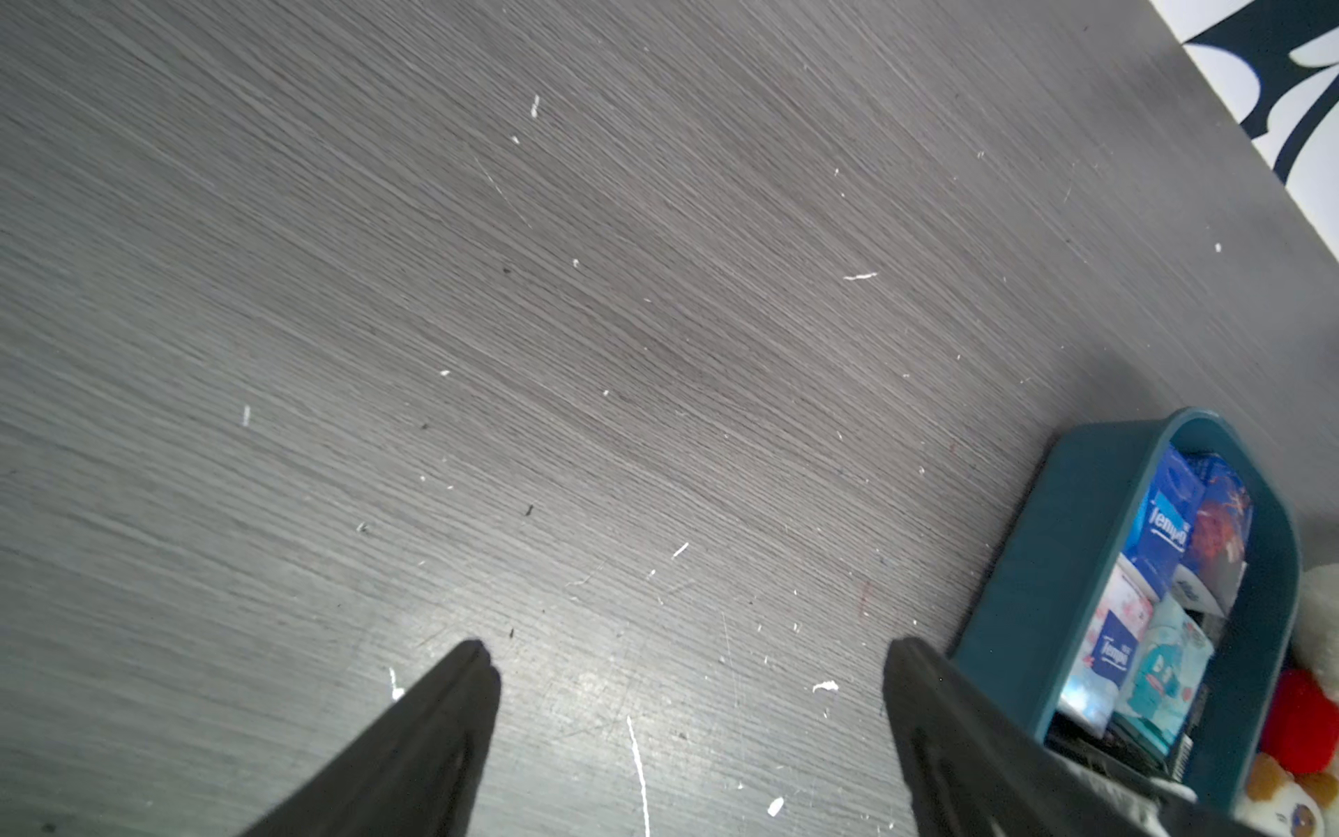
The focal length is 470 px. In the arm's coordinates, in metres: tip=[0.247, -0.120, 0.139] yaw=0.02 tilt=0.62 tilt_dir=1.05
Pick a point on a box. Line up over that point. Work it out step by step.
Box: at (1050, 566)
Where the gripper would land: (584, 536)
Gap right in the picture ≈ 0.247 m
Gap up in the picture ≈ -0.024 m
Picture right, in the arm's axes = (cos(yaw), sin(yaw)) = (cos(0.02), sin(0.02)) = (1.000, 0.020)
Picture up, in the arm's axes = (-sin(yaw), cos(yaw)) = (-0.020, 1.000)
Move = gap right · picture right + gap up · picture up = 0.247 · (1.000, 0.020) + (-0.024) · (-0.020, 1.000) = (0.247, -0.019) m
Target = tip + move = (0.247, -0.120) + (0.247, -0.019) = (0.494, -0.139) m
Distance to move = √(0.247² + (-0.019)²) = 0.248 m
Lined up before the move (within 0.02 m)? 0.248 ≥ 0.02, so no
